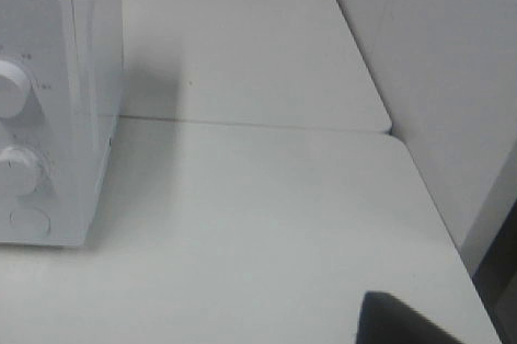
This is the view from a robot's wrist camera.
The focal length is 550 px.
Is 'go right' good advice for getting the gripper to the round button seen at (0, 81), judging by the camera view? no
In a 1x2 grid whose cells are indexed by decreasing x, which cell contains the round button seen at (0, 81), column 0 or column 1? column 1
